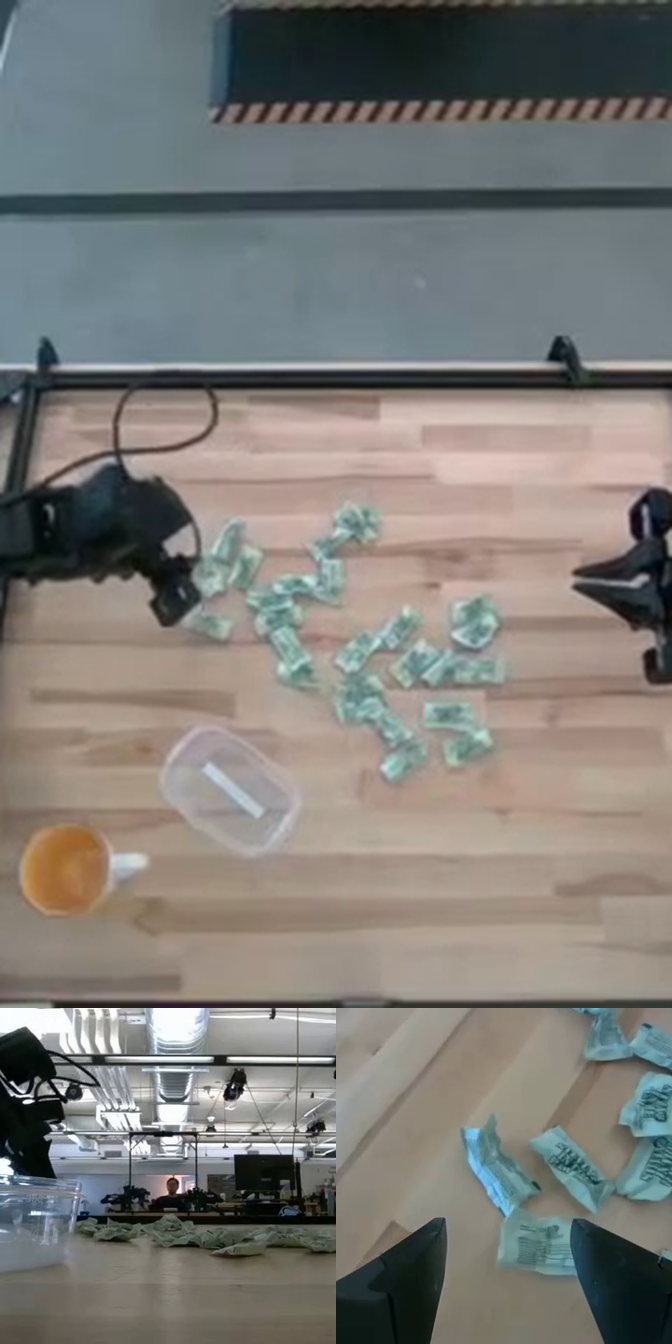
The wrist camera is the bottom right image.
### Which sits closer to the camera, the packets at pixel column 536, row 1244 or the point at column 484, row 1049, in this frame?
packets at pixel column 536, row 1244

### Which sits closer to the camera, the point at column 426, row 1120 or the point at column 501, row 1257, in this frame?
point at column 501, row 1257

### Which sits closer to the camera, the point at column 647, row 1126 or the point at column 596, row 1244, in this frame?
point at column 596, row 1244

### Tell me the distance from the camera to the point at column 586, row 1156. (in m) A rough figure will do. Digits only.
0.18

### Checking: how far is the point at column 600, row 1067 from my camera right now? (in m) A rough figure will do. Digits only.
0.20

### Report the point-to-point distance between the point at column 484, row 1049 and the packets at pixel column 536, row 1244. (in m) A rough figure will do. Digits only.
0.14

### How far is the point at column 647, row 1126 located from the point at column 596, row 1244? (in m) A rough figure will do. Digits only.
0.12

